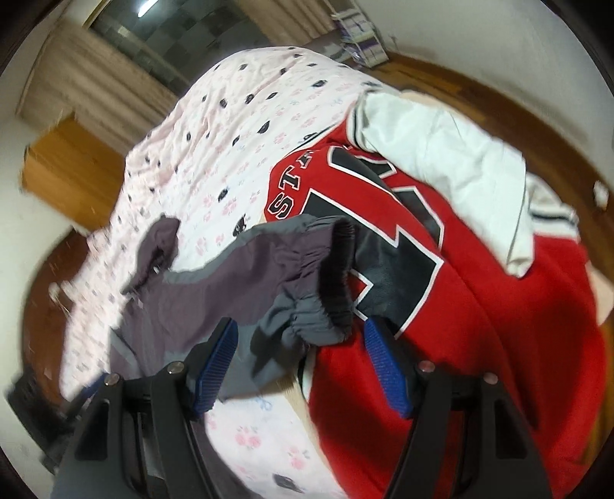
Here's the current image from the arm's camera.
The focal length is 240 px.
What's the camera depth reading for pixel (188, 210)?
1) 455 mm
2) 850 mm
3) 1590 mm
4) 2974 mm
1) 455 mm
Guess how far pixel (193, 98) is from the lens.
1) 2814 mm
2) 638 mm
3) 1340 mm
2) 638 mm
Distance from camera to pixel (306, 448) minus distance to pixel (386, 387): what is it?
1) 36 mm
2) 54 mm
2) 54 mm
